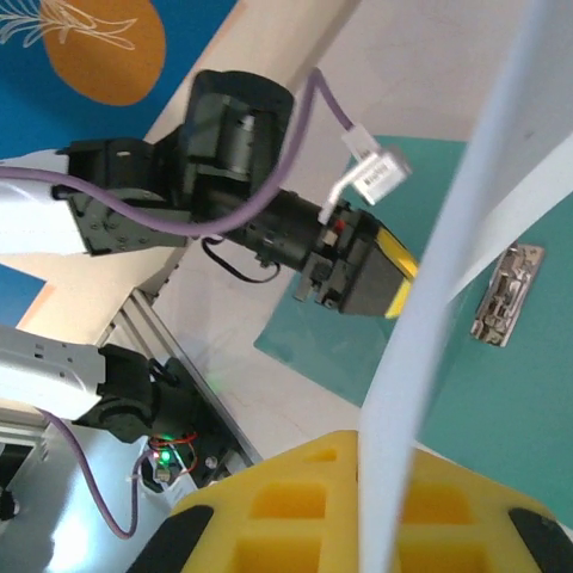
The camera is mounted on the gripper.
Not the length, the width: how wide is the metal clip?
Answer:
The real width of the metal clip is roughly 1.3 inches.
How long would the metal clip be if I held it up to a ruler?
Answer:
The estimate for the length of the metal clip is 3.8 inches.
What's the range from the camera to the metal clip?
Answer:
The camera sees the metal clip at a depth of 16.9 inches.
